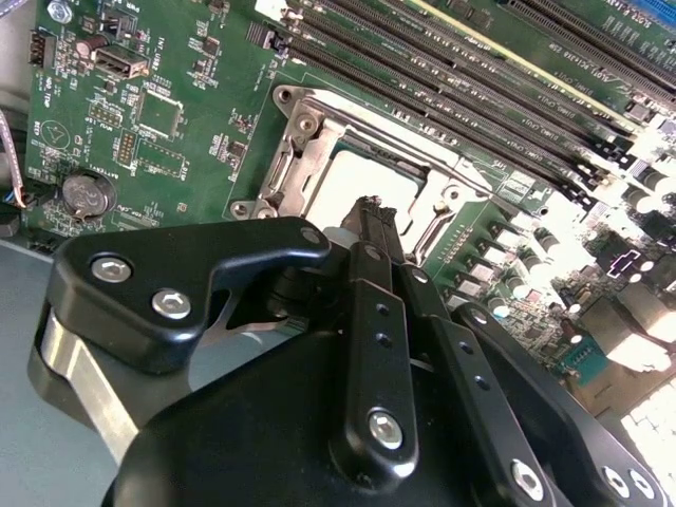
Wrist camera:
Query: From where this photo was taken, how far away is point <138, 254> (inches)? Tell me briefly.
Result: 3.1 inches.
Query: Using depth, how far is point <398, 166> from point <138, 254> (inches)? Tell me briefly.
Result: They're about 4.8 inches apart.
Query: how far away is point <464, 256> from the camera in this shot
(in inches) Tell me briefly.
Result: Its depth is about 8.0 inches.
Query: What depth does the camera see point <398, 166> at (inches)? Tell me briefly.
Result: About 6.9 inches from the camera.
